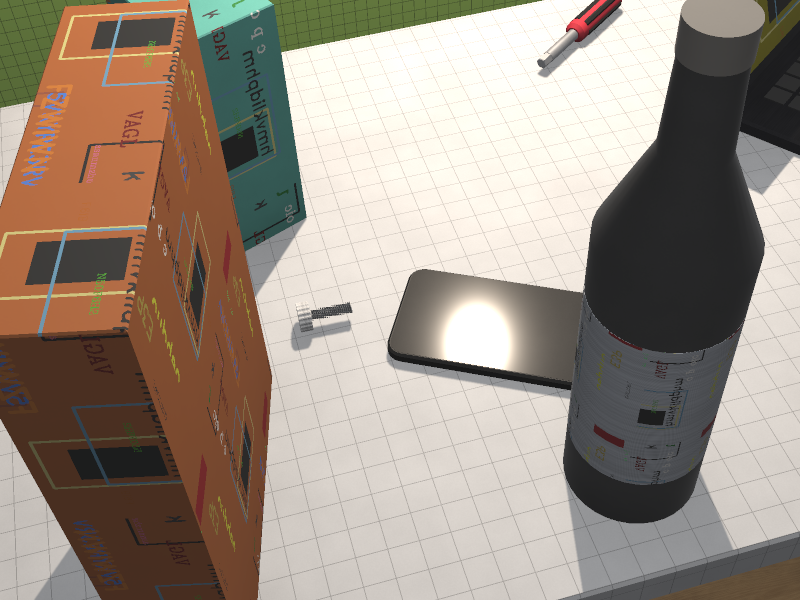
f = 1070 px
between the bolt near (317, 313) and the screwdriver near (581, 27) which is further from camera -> the screwdriver
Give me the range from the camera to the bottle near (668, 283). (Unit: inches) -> ~18 inches
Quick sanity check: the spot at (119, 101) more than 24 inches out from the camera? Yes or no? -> no
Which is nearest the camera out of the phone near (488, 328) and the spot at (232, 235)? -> the spot at (232, 235)
